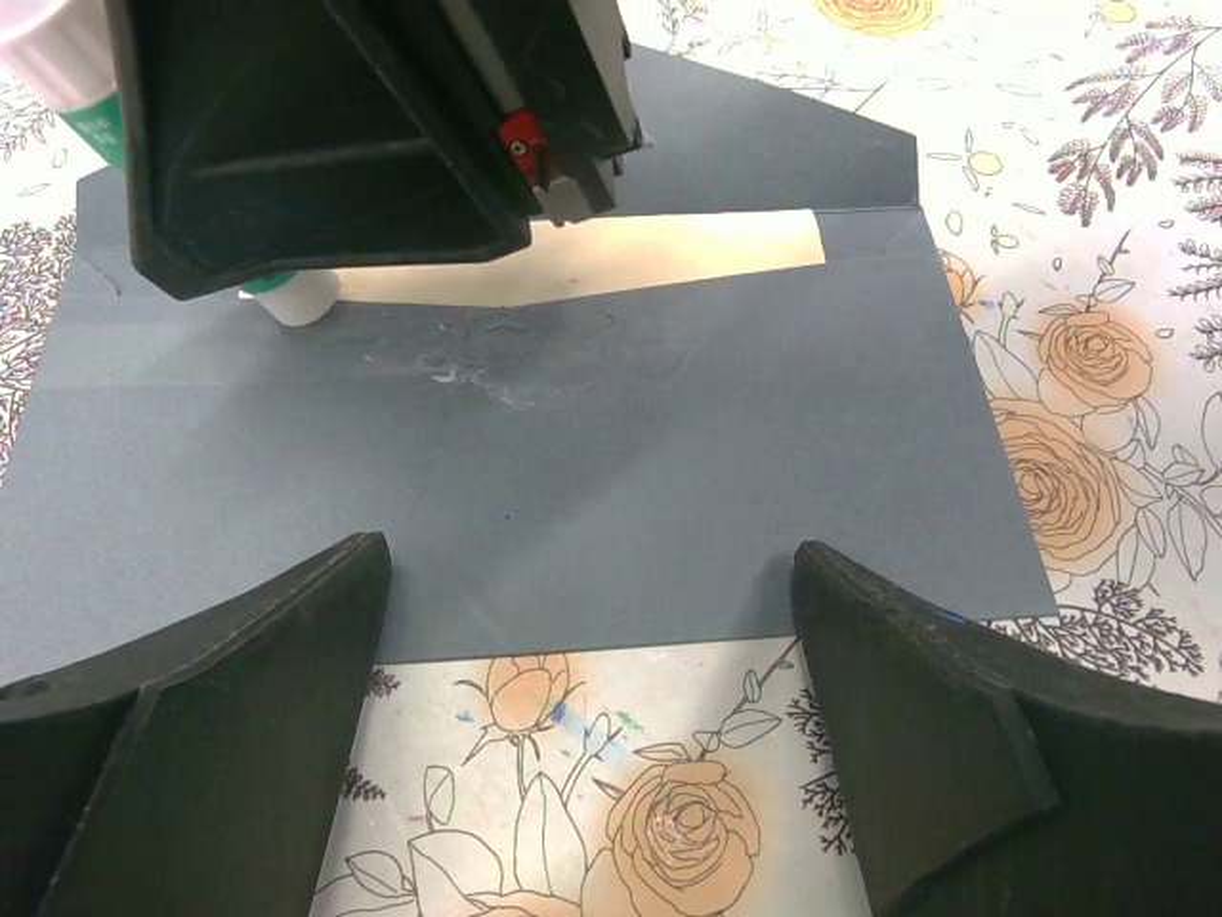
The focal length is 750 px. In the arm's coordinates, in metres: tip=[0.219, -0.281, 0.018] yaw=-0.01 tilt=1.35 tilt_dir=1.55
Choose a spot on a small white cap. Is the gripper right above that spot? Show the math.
Small white cap: pixel (302, 297)
Going straight down, the gripper lands at: (588, 564)
Offset right in the image ≈ -0.066 m
Offset up in the image ≈ 0.057 m
Image right, in the arm's axes = (cos(yaw), sin(yaw)) = (cos(-0.01), sin(-0.01)) = (1.000, -0.010)
Image up, in the arm's axes = (-sin(yaw), cos(yaw)) = (0.010, 1.000)
Move = offset right · image right + offset up · image up = -0.066 · (1.000, -0.010) + 0.057 · (0.010, 1.000) = (-0.065, 0.058) m
Goal = tip + move = (0.219, -0.281) + (-0.065, 0.058) = (0.154, -0.223) m
Length of the move = √((-0.065)² + 0.058²) = 0.087 m
Lined up (within 0.02 m)? 0.087 ≥ 0.02, so no
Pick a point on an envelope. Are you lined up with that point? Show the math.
Envelope: pixel (600, 469)
Going straight down, the gripper lands at: (588, 564)
Offset right in the image ≈ 0.003 m
Offset up in the image ≈ 0.021 m
Image right, in the arm's axes = (cos(yaw), sin(yaw)) = (cos(-0.01), sin(-0.01)) = (1.000, -0.010)
Image up, in the arm's axes = (-sin(yaw), cos(yaw)) = (0.010, 1.000)
Move = offset right · image right + offset up · image up = 0.003 · (1.000, -0.010) + 0.021 · (0.010, 1.000) = (0.003, 0.021) m
Goal = tip + move = (0.219, -0.281) + (0.003, 0.021) = (0.222, -0.260) m
Length of the move = √(0.003² + 0.021²) = 0.021 m
Lined up (within 0.02 m)? 0.021 ≥ 0.02, so no
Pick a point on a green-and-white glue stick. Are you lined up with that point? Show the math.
Green-and-white glue stick: pixel (52, 39)
Going straight down, the gripper lands at: (588, 564)
Offset right in the image ≈ -0.082 m
Offset up in the image ≈ 0.053 m
Image right, in the arm's axes = (cos(yaw), sin(yaw)) = (cos(-0.01), sin(-0.01)) = (1.000, -0.010)
Image up, in the arm's axes = (-sin(yaw), cos(yaw)) = (0.010, 1.000)
Move = offset right · image right + offset up · image up = -0.082 · (1.000, -0.010) + 0.053 · (0.010, 1.000) = (-0.081, 0.054) m
Goal = tip + move = (0.219, -0.281) + (-0.081, 0.054) = (0.138, -0.227) m
Length of the move = √((-0.081)² + 0.054²) = 0.097 m
Lined up (within 0.02 m)? 0.097 ≥ 0.02, so no
